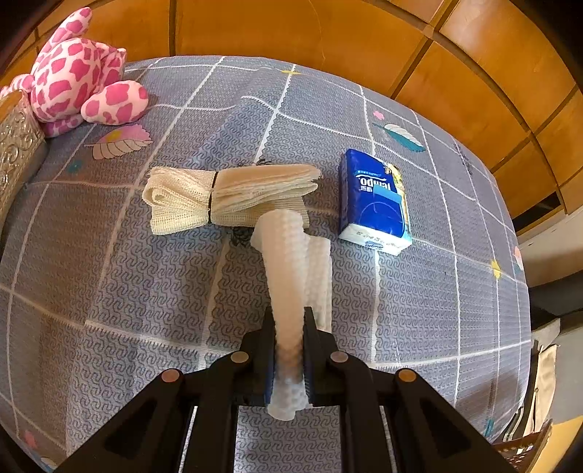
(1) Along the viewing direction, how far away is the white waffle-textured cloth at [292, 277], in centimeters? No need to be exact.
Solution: Roughly 11 cm.
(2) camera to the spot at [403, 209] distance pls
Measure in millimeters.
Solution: Depth: 150 mm.
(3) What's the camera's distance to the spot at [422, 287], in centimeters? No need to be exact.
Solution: It's 16 cm away.
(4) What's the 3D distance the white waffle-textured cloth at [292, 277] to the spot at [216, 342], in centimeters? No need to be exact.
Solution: 6 cm or so.
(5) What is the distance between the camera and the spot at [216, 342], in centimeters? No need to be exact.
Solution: Somewhere near 11 cm.
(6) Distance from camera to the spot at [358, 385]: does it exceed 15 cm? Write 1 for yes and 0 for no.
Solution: 0
